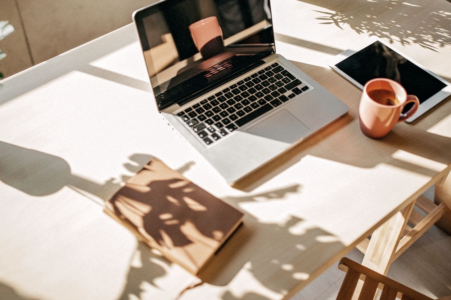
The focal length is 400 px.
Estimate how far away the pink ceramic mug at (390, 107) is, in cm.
92.7
